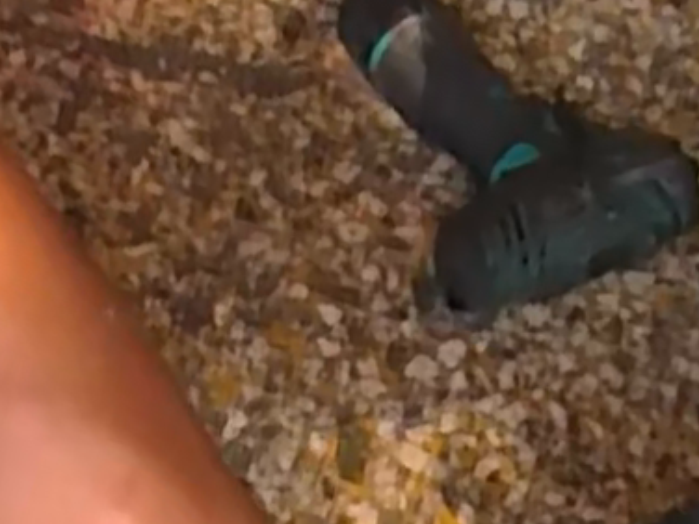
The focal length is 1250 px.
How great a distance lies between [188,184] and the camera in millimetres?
648

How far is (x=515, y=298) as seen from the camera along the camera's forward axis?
60.0cm

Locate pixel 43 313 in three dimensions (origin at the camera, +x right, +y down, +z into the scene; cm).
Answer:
(-7.6, 1.3, 30.7)

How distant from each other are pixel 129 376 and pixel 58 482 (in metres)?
0.032

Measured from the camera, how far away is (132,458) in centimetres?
30.1

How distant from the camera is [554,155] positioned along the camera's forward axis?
1.998ft

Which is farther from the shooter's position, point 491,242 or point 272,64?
point 272,64

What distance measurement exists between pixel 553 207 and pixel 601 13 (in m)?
0.167

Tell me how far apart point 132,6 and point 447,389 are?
28.7 centimetres

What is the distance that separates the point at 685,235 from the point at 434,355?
0.139 m

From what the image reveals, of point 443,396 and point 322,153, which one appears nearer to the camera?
point 443,396

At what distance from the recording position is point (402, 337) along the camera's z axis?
0.608 meters

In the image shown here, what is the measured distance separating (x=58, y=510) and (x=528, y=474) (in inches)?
12.56

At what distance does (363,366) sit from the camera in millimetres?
599

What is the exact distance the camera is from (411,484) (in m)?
0.574

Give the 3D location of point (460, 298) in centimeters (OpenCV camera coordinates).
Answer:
(5.1, 1.7, 58.8)

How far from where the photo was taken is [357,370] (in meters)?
0.599

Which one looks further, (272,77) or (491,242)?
(272,77)

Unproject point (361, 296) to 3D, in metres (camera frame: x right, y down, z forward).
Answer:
(0.006, 0.017, 0.618)

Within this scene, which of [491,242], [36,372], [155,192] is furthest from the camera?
[155,192]

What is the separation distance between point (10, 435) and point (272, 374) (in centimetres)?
31.1

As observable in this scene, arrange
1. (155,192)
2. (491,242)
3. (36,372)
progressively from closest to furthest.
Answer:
(36,372), (491,242), (155,192)

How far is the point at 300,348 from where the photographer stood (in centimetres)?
60.5
